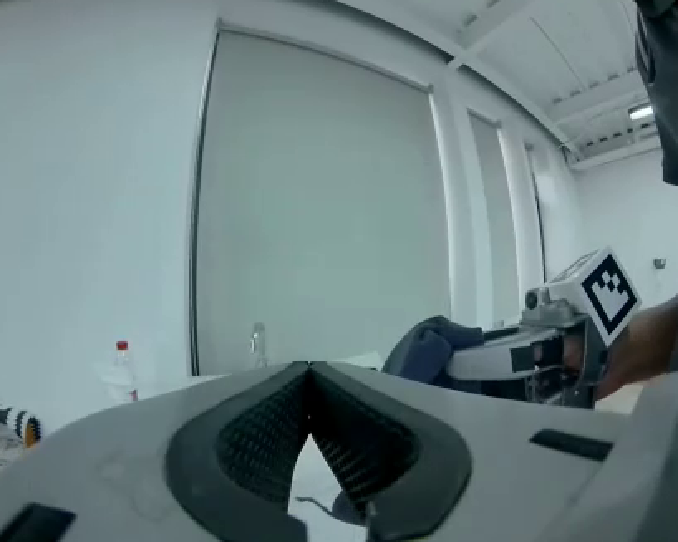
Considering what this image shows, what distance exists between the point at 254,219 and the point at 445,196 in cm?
131.1

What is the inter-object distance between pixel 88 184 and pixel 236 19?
1194mm

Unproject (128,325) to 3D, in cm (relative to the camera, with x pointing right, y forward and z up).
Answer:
(-68.2, 65.2, -20.2)

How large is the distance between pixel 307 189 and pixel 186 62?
805 millimetres

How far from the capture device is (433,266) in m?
1.57

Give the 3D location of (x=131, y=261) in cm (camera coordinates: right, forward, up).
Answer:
(-67.6, 65.6, 1.7)

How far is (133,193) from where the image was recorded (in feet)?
2.13

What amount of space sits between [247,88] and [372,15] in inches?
41.78

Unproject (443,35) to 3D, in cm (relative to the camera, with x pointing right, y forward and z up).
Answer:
(78.4, 124.3, 157.1)

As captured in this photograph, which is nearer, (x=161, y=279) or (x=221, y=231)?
(x=161, y=279)

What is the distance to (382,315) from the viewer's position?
1357mm

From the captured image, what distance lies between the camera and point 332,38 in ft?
3.78

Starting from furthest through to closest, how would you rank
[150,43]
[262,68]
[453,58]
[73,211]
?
1. [453,58]
2. [262,68]
3. [150,43]
4. [73,211]

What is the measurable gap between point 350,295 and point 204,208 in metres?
0.80

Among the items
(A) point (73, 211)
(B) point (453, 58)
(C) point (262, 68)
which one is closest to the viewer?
(A) point (73, 211)

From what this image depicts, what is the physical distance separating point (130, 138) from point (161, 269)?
50.4cm

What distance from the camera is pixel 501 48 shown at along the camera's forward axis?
1.43 m

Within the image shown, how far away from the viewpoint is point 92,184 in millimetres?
574

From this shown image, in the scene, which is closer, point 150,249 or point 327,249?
point 150,249

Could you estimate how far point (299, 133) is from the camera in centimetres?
113.4

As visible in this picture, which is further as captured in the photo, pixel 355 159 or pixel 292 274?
pixel 355 159

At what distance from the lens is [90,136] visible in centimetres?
55.1

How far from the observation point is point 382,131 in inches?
55.24
